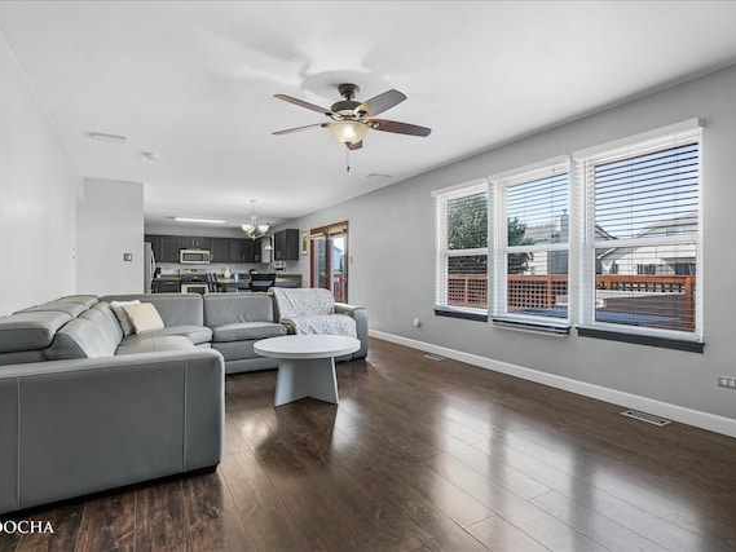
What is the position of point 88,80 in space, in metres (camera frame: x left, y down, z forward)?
(2.00, -1.40, 2.96)

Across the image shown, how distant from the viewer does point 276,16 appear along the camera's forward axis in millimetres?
2187

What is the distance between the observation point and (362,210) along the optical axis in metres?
7.05

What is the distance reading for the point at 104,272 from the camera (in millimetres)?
5893

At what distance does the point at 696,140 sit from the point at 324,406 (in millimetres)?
3404

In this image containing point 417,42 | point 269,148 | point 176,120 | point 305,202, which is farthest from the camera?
point 305,202

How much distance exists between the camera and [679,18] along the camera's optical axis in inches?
84.5

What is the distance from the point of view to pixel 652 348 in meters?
3.04

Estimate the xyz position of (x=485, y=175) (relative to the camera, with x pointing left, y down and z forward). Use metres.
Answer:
(-1.34, -1.14, 4.55)

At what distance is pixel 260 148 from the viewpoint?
4468 mm

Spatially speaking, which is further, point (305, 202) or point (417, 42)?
point (305, 202)

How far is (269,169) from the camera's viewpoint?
214 inches

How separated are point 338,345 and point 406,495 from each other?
1.51 meters

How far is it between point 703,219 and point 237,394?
3.89 meters

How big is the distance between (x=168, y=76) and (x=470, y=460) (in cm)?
321

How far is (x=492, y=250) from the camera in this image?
446 cm

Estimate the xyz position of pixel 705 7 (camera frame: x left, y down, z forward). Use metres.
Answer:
(-1.76, -1.40, 2.05)

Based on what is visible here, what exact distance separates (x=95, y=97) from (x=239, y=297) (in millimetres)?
2499

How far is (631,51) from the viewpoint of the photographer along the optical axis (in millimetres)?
2463

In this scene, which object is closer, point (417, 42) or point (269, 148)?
point (417, 42)

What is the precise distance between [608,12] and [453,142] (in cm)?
218

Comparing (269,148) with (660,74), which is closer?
(660,74)

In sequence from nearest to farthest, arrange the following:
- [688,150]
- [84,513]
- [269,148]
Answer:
[84,513] < [688,150] < [269,148]
